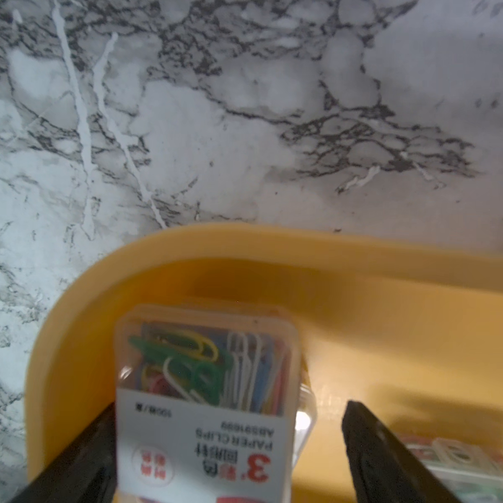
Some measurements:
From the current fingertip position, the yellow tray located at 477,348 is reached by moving 0.093 m right, 0.011 m up and 0.017 m forward.
